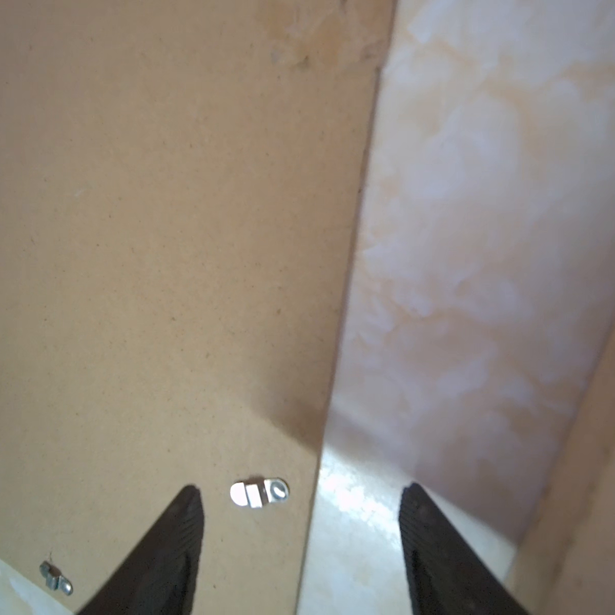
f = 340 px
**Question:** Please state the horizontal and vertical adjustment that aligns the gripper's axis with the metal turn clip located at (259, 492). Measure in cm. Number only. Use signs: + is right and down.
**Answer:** (-1.3, 2.5)

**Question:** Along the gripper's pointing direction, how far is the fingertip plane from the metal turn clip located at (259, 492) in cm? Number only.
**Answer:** 2.2

